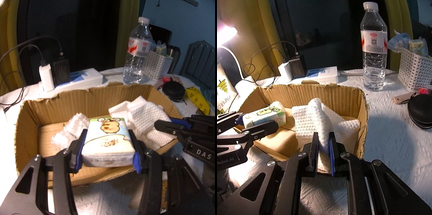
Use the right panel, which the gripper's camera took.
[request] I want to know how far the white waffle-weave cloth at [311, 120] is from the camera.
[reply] 13.1 centimeters
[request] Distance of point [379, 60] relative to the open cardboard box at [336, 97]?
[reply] 13.2 centimeters
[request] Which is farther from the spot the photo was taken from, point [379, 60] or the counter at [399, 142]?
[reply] point [379, 60]
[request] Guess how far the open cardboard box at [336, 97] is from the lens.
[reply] 17.8 centimeters
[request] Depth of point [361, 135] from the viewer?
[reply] 11.0 centimeters
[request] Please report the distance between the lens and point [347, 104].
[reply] 18.0 centimeters
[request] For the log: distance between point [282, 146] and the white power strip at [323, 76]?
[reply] 21.9 centimeters
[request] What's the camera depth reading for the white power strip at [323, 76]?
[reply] 29.2 centimeters
